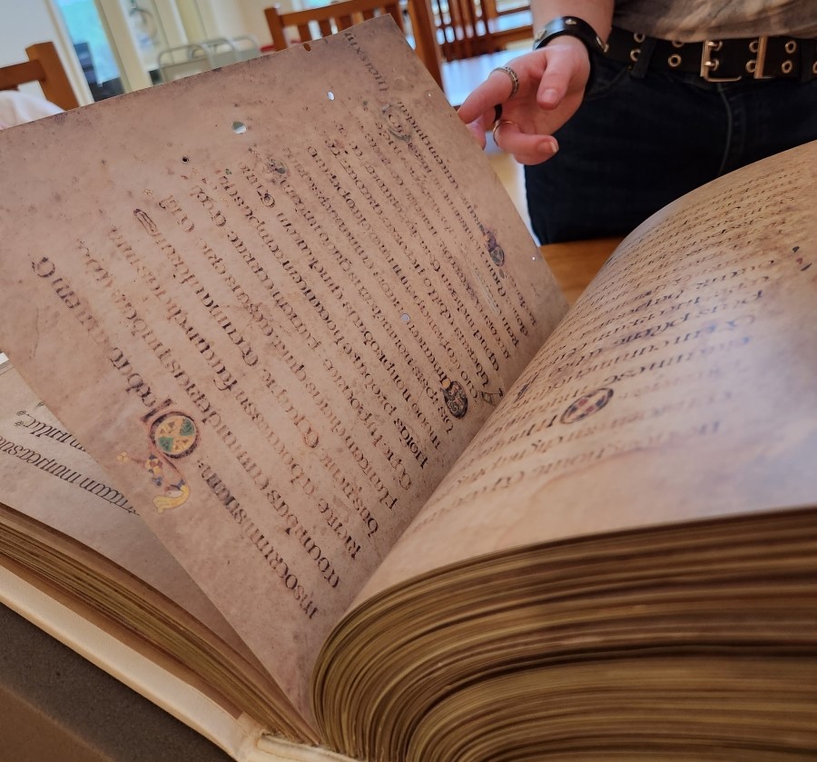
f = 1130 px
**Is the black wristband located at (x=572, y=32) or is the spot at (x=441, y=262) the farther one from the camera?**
the black wristband located at (x=572, y=32)

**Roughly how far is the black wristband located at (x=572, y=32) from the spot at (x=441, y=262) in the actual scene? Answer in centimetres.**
~40.0 cm

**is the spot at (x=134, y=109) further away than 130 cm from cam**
no

